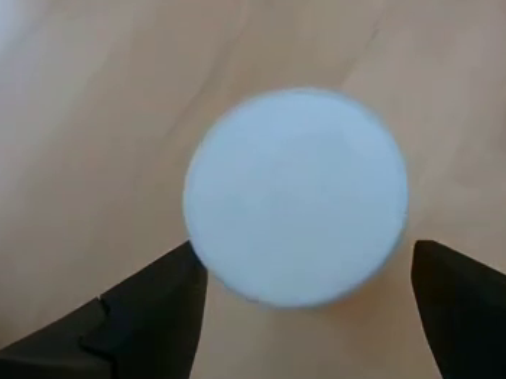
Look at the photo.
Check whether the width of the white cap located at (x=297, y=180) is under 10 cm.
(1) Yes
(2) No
1
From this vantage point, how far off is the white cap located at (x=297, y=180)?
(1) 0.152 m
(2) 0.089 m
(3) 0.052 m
2
